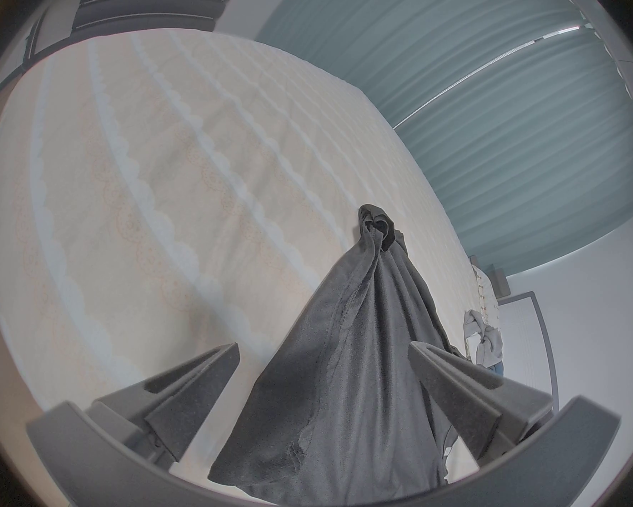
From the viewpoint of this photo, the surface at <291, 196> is 19.5 cm away.
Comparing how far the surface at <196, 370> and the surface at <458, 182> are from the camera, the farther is the surface at <458, 182>.
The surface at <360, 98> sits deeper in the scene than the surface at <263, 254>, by 59.8 cm.
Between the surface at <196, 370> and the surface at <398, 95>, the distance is 161.9 cm.
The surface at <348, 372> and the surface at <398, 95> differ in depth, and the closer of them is the surface at <348, 372>.
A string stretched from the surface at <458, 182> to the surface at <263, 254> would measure 158.8 cm.
